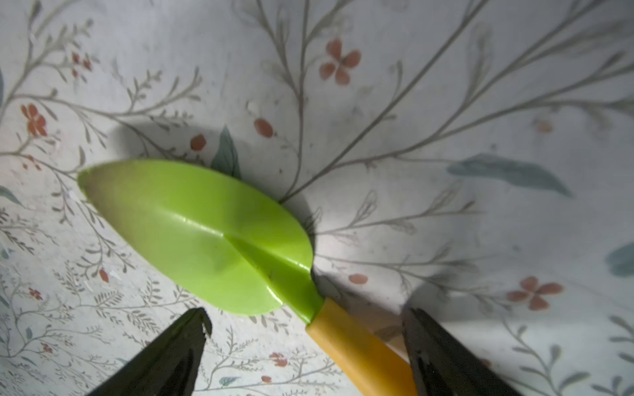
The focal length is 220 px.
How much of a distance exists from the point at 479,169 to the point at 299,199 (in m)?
0.065

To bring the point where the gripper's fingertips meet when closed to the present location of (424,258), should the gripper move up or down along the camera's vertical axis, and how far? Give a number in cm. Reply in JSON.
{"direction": "up", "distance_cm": 2.6}

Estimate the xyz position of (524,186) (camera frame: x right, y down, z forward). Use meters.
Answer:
(0.072, -0.002, 0.074)

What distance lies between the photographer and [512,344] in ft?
0.317

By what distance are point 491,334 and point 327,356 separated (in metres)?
0.082

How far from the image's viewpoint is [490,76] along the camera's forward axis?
6.6cm

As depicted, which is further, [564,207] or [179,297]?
[179,297]

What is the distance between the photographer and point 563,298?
84 millimetres

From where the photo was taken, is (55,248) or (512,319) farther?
(55,248)

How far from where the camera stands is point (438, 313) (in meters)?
0.099

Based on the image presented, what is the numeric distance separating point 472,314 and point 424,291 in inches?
0.88

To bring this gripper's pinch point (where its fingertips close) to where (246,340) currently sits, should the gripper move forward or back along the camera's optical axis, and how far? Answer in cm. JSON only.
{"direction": "forward", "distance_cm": 4.5}

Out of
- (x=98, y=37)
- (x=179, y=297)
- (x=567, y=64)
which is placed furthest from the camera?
(x=179, y=297)

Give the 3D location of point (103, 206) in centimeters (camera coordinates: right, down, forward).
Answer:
(-9.4, 0.6, 10.2)

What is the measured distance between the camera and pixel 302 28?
0.240 feet

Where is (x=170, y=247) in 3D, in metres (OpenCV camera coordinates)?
(-0.063, 0.023, 0.104)

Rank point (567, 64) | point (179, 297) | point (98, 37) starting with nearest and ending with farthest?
point (567, 64) < point (98, 37) < point (179, 297)

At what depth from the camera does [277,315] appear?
125mm

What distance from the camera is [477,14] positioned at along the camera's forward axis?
0.062 m

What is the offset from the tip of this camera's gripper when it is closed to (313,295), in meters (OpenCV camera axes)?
(0.003, -0.006, 0.009)

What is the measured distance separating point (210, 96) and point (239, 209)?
0.044 metres

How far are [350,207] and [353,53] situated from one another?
52 millimetres

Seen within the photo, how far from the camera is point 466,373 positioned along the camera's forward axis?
6.6cm

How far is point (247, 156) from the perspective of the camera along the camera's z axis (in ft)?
0.310

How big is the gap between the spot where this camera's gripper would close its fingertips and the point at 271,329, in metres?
0.047

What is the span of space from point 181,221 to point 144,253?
36 millimetres
